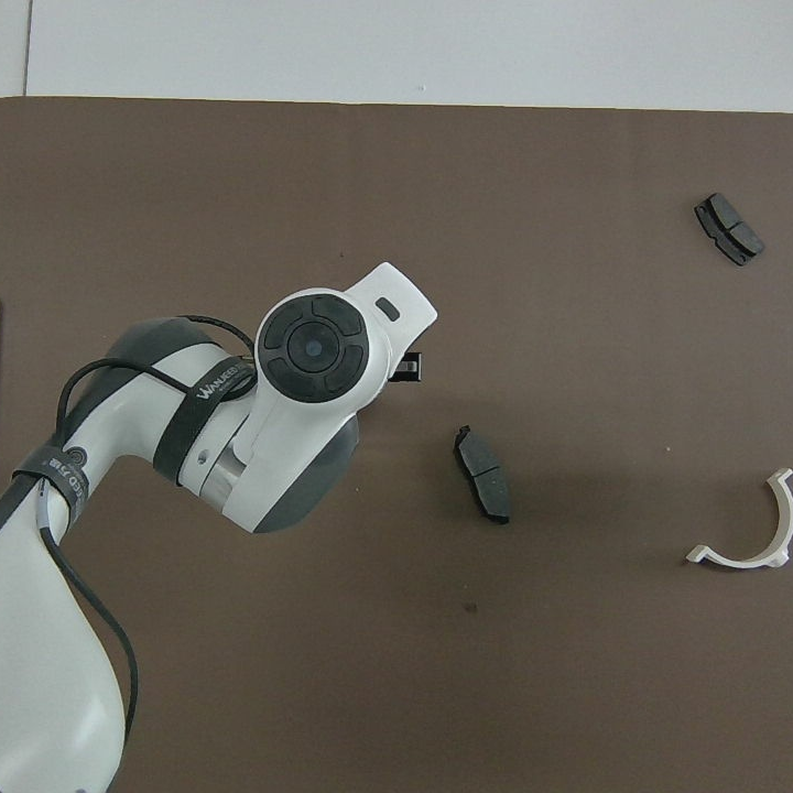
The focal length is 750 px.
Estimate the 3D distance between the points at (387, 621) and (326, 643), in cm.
7.2
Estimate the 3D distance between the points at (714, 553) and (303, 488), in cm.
56.4
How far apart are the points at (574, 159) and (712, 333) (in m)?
0.267
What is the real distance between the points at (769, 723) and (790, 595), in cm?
14.2
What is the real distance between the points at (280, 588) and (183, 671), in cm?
13.9
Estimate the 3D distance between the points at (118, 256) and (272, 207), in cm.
19.3
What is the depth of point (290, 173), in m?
0.923
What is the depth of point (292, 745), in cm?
82.6
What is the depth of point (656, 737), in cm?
83.1
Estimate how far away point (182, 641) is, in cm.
84.6
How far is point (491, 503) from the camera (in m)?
0.854
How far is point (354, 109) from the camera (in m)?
0.930
